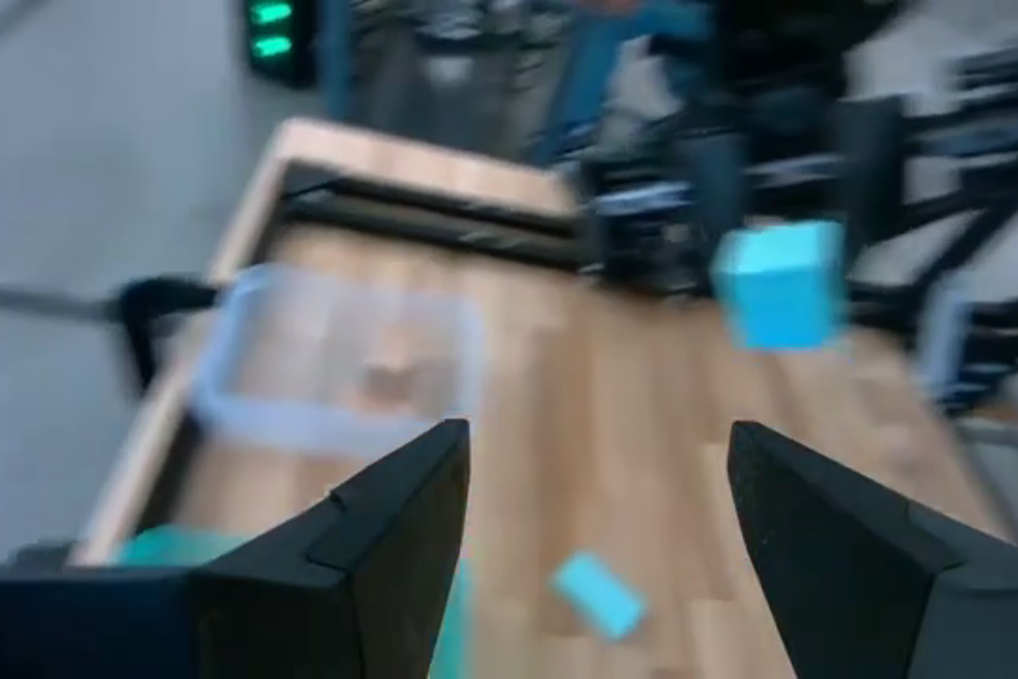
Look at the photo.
**Question:** Work out how long the block seen at (607, 602) is. I need it in centimetres.
**Answer:** 6.2

**Question:** Set the gripper width for the block seen at (607, 602): how wide is it, in centimetres?
**Answer:** 3.5

**Question:** What is the distance between the camera and the block seen at (607, 602), in centimetres?
**Answer:** 42.5

